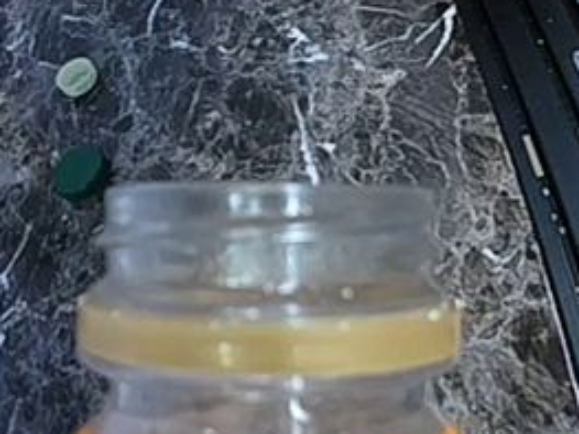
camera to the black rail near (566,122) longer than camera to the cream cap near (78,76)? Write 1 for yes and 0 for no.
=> 0
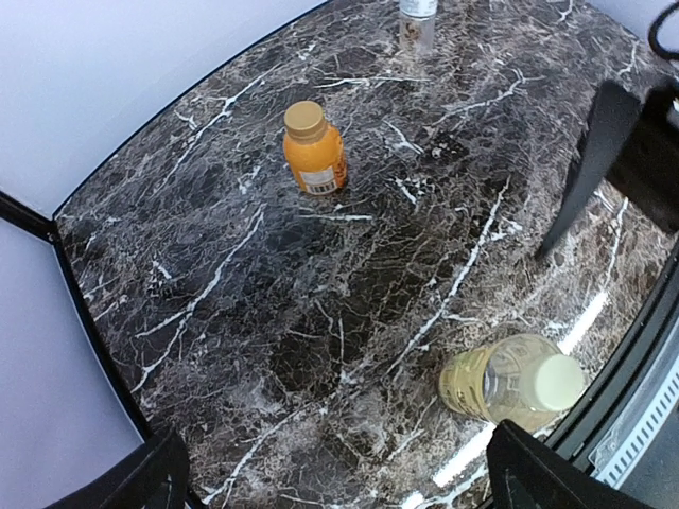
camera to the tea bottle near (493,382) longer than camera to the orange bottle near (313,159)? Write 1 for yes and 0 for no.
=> 0
